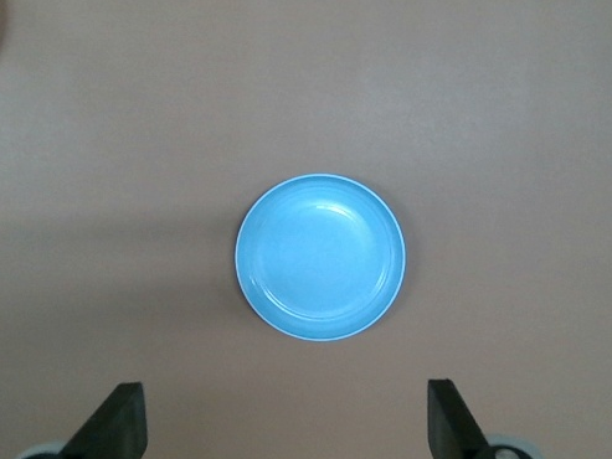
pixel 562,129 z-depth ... 55.1 cm
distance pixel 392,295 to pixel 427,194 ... 12.7 cm
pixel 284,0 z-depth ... 54.5 cm
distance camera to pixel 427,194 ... 56.8 cm
